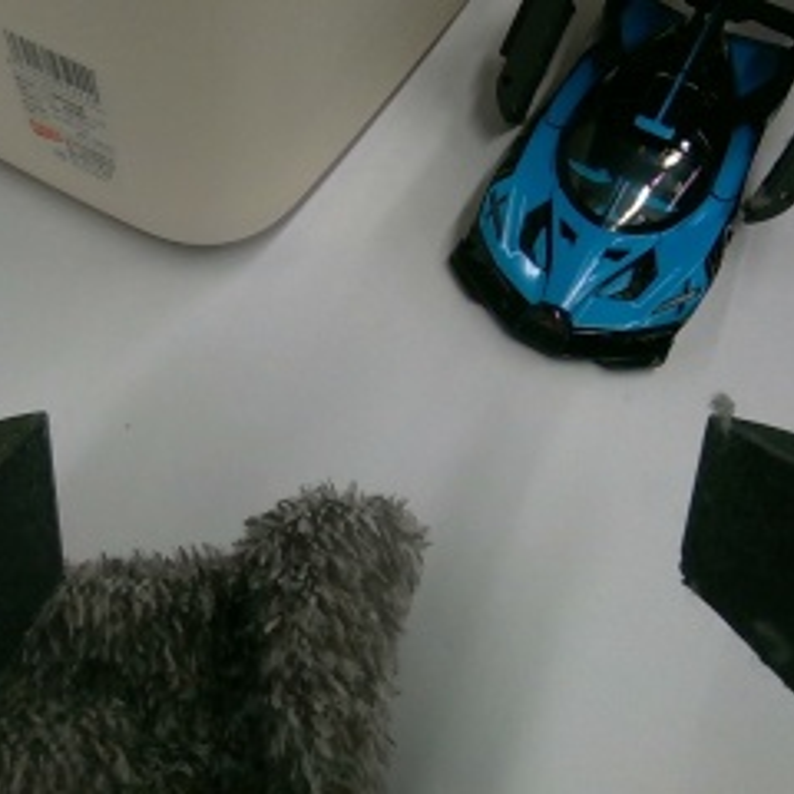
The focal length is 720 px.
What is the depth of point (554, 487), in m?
0.186
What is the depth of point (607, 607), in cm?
17.2
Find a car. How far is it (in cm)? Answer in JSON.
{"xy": [587, 256], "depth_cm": 19.7}
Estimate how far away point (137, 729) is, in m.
0.121
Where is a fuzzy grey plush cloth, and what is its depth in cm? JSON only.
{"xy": [196, 676], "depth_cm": 12.2}
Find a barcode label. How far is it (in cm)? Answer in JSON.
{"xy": [31, 57], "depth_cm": 16.9}
